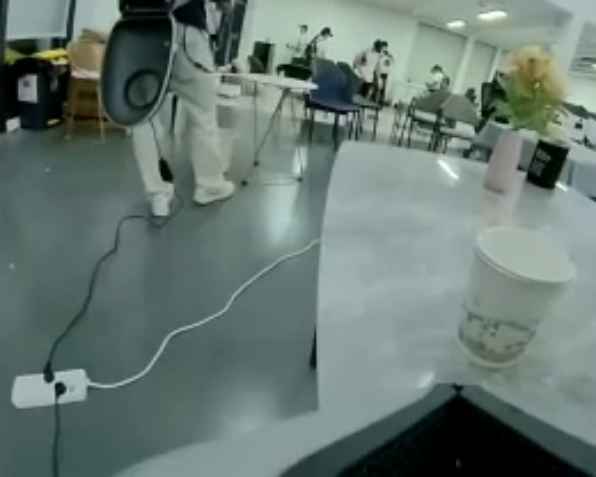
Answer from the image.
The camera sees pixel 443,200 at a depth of 51.1 centimetres.
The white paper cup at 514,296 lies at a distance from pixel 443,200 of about 35.6 centimetres.
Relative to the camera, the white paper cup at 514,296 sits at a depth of 18.2 centimetres.
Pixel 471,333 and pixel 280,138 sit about 349.5 centimetres from each other.
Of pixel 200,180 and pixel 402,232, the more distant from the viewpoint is pixel 200,180.
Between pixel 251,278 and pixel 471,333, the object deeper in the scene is pixel 251,278.
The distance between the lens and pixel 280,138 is 353.9 centimetres.
